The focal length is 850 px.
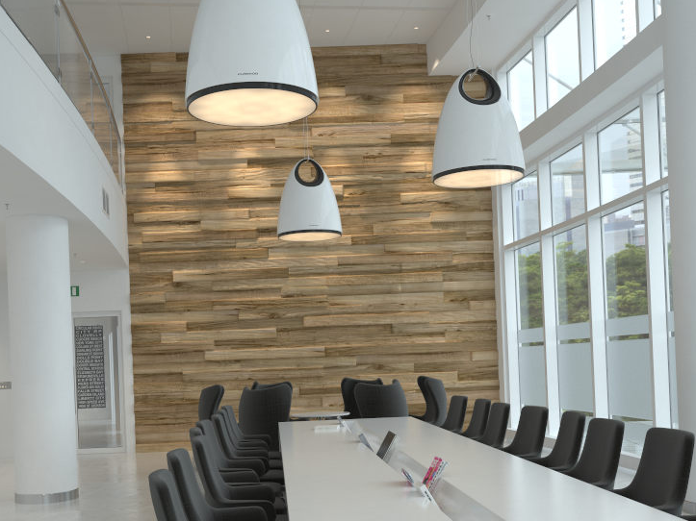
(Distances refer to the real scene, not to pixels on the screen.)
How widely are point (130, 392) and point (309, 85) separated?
31.8ft

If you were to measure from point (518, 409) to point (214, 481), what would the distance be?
999 cm

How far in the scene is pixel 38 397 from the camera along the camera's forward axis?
29.1 feet

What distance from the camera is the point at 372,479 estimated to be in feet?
15.1

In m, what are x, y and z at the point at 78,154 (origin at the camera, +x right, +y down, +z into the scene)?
(-2.86, -1.12, 9.14)

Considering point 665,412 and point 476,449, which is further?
point 665,412

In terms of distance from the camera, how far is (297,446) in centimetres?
656

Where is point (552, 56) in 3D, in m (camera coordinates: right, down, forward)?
(2.93, -2.92, 12.87)

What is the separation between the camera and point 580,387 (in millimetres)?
11788

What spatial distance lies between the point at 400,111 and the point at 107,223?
5.83 meters

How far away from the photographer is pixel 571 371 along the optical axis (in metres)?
12.1

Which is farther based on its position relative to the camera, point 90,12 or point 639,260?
point 90,12

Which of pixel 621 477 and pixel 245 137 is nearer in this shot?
pixel 621 477

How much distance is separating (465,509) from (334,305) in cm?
1055

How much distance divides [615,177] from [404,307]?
4648 millimetres

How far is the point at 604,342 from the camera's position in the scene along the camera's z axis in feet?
36.3

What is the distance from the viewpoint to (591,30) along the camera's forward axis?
11540 millimetres

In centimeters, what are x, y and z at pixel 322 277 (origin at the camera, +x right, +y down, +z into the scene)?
(-42, 29, 1440)

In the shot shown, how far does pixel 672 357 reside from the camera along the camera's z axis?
9.38 m

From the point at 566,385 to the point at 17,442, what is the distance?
749 cm

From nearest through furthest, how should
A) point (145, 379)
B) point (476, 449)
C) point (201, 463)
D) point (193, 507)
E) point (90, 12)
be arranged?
point (193, 507), point (201, 463), point (476, 449), point (90, 12), point (145, 379)

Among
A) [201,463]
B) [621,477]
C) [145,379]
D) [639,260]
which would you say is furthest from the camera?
[145,379]

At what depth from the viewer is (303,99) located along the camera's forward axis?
5.63 m
